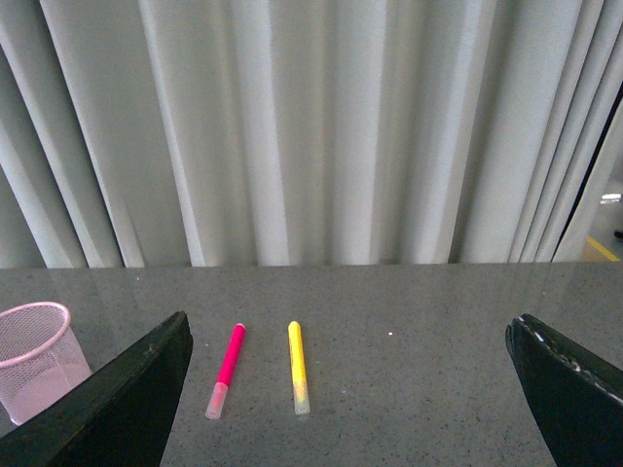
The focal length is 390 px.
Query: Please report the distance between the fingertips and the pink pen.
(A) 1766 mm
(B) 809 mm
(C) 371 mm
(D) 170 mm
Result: (C)
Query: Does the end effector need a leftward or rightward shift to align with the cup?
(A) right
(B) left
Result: (B)
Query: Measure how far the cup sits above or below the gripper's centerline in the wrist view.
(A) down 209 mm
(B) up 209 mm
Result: (A)
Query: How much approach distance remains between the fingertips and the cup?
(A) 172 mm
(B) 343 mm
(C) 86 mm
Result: (A)
